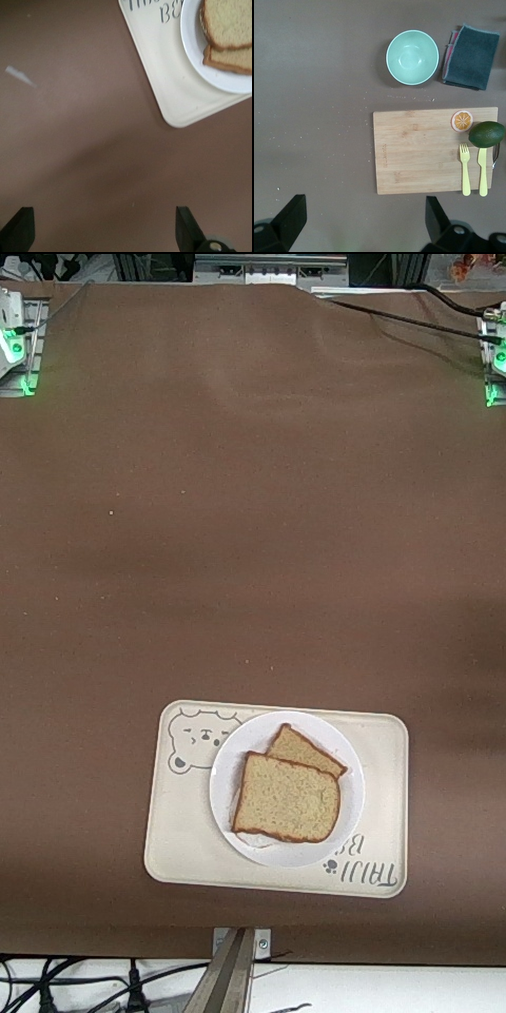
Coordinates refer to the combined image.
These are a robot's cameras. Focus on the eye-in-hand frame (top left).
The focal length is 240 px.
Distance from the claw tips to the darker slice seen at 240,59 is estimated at 365 millimetres.
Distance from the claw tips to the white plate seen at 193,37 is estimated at 359 millimetres.
